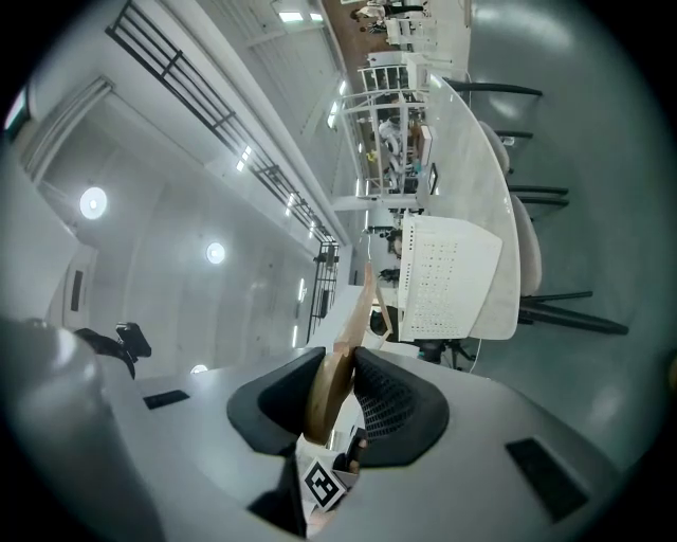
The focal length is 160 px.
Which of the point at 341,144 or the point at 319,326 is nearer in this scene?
the point at 319,326

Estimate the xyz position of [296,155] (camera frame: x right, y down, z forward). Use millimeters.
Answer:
(-736, -1982, 2351)

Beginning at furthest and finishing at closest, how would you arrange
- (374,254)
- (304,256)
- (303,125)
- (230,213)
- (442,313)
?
1. (304,256)
2. (374,254)
3. (230,213)
4. (303,125)
5. (442,313)

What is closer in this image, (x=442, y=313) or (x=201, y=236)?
(x=442, y=313)

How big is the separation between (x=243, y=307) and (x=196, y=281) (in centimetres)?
203.3

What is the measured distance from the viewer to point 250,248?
556.5 centimetres

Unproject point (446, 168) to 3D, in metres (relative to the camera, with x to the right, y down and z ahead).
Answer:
(0.488, -0.463, 0.576)

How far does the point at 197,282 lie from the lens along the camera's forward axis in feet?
12.394

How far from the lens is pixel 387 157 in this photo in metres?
2.584

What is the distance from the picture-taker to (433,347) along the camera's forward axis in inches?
53.18

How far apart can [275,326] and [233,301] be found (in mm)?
2530

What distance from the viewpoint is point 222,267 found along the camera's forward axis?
4576 millimetres

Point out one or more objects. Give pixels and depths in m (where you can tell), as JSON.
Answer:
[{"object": "basket", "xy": [451, 277], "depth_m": 0.323}, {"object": "hanger", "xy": [353, 318]}]

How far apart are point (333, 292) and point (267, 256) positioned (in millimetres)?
3164

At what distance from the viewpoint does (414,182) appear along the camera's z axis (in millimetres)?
3583

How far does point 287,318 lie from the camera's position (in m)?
7.562

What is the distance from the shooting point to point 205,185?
3.352 m

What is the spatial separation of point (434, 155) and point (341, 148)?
542.7cm
